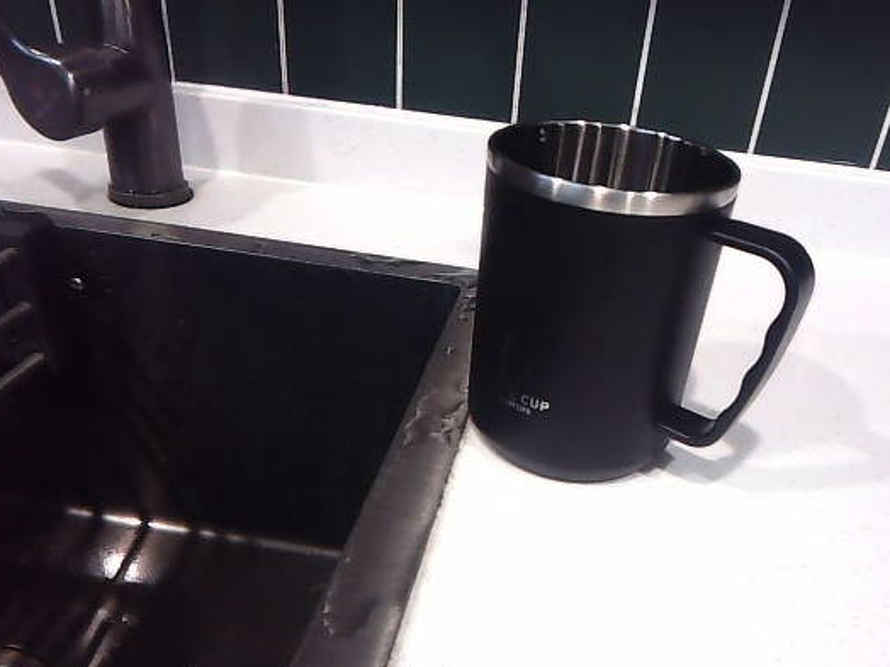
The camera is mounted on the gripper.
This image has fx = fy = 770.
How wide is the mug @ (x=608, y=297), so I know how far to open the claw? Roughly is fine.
Roughly 0.11 m.
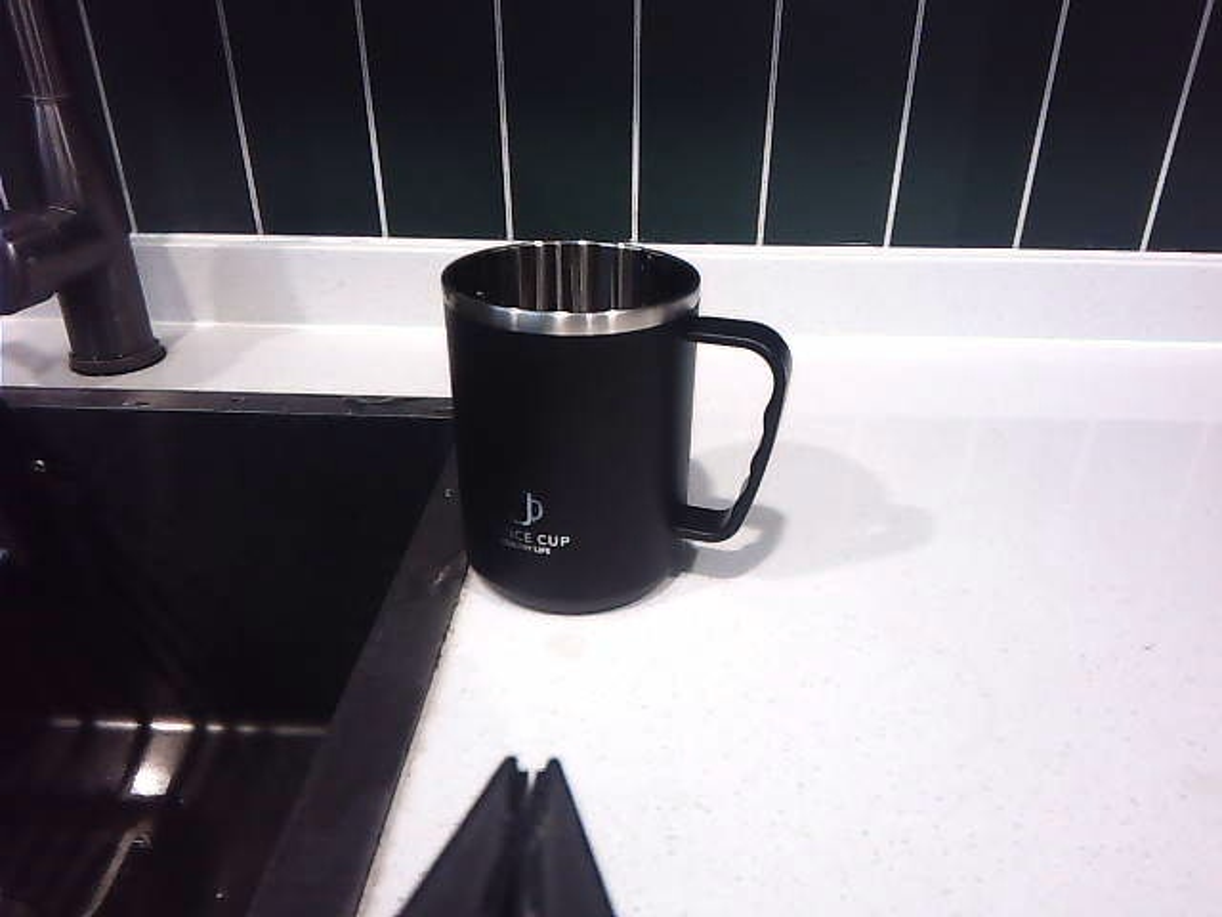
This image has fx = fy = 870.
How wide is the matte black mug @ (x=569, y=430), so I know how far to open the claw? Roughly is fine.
Roughly 0.11 m.
